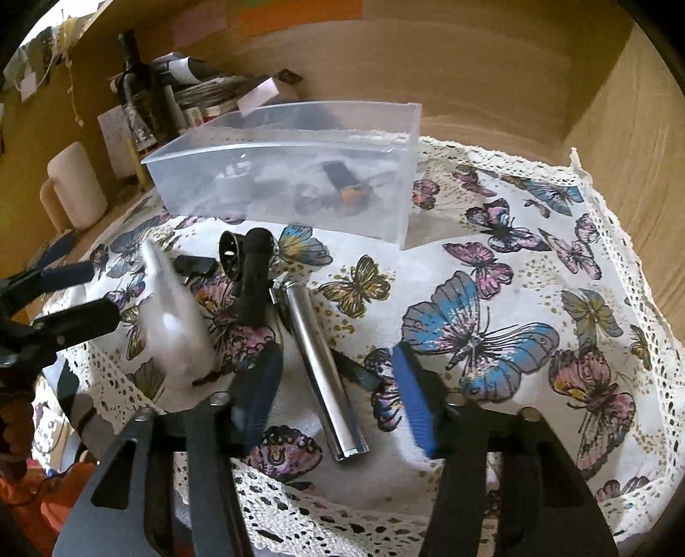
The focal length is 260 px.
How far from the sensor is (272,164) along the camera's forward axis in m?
0.169

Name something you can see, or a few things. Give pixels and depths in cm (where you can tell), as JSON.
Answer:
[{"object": "cream mug", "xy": [75, 193]}, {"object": "silver metal tube", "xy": [323, 369], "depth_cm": 11.7}, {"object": "clear plastic box", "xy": [291, 172]}, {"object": "dark wine bottle", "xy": [141, 99]}, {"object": "butterfly-print cloth", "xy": [492, 309], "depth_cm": 14.4}]

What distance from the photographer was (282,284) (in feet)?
0.508

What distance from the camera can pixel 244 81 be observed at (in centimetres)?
31.3

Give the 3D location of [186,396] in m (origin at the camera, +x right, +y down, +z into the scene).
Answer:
(-0.083, 0.062, 0.120)

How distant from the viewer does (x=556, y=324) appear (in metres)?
0.117

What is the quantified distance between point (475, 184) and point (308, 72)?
314 mm

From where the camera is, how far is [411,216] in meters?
0.212

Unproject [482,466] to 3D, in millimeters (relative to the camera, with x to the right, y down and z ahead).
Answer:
(36, 45, 46)

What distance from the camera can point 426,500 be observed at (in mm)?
77

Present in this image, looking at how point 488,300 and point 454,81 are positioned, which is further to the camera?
point 454,81

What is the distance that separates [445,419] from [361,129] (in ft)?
1.103

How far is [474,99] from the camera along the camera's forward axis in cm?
27.8

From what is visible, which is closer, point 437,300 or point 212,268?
point 437,300

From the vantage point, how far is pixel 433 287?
0.525 feet

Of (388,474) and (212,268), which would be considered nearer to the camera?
(388,474)

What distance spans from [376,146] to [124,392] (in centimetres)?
21.8

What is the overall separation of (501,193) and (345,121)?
0.672 ft
